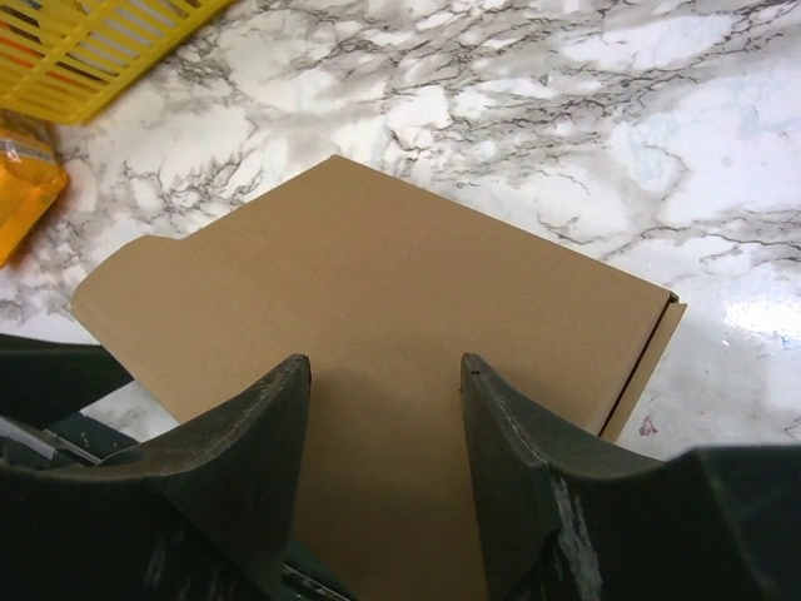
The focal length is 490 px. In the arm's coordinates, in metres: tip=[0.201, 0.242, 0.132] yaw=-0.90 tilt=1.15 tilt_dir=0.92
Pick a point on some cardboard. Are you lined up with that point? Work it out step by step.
Cardboard: at (348, 268)
Going straight down, the gripper lands at: (407, 371)
Offset right in the image ≈ -0.033 m
Offset up in the image ≈ 0.043 m
Image right, in the arm's axes = (cos(yaw), sin(yaw)) = (cos(-0.90), sin(-0.90)) = (0.622, -0.783)
Image up, in the arm's axes = (-sin(yaw), cos(yaw)) = (0.783, 0.622)
Move = offset right · image right + offset up · image up = -0.033 · (0.622, -0.783) + 0.043 · (0.783, 0.622) = (0.013, 0.053) m
Target = tip + move = (0.201, 0.242) + (0.013, 0.053) = (0.214, 0.295) m
Distance to move = √(0.013² + 0.053²) = 0.055 m
Lined up (within 0.02 m)? 0.055 ≥ 0.02, so no
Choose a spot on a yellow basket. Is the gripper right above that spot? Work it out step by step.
Yellow basket: at (70, 53)
Going straight down, the gripper lands at: (407, 371)
Offset right in the image ≈ -0.314 m
Offset up in the image ≈ 0.268 m
Image right, in the arm's axes = (cos(yaw), sin(yaw)) = (cos(-0.90), sin(-0.90)) = (0.622, -0.783)
Image up, in the arm's axes = (-sin(yaw), cos(yaw)) = (0.783, 0.622)
Move = offset right · image right + offset up · image up = -0.314 · (0.622, -0.783) + 0.268 · (0.783, 0.622) = (0.015, 0.413) m
Target = tip + move = (0.201, 0.242) + (0.015, 0.413) = (0.216, 0.655) m
Distance to move = √(0.015² + 0.413²) = 0.413 m
Lined up (within 0.02 m)? 0.413 ≥ 0.02, so no
